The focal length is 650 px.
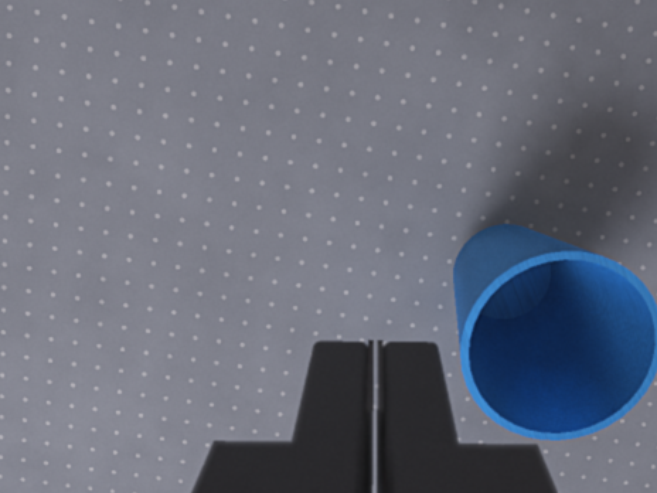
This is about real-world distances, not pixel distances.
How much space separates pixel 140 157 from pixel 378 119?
0.380 feet

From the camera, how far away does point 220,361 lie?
0.345m

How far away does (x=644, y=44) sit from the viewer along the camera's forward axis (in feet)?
0.977

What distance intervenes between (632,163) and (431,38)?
0.377 ft

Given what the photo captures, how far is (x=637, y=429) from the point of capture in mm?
345

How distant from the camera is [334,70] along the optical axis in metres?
0.307

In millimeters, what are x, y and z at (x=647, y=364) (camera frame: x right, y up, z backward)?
(118, -44, -234)

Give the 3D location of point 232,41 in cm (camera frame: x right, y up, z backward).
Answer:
(-4.4, 9.4, -30.6)

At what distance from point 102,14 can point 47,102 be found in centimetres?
4.9

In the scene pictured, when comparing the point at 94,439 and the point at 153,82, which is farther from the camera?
the point at 94,439

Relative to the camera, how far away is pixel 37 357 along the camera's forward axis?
1.144 feet

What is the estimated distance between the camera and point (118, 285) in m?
0.337

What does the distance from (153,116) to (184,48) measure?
0.115ft

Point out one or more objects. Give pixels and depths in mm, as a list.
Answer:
- cup [552, 333]: 300 mm

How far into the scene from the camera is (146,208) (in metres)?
0.327

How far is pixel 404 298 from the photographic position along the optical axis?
33.2 cm
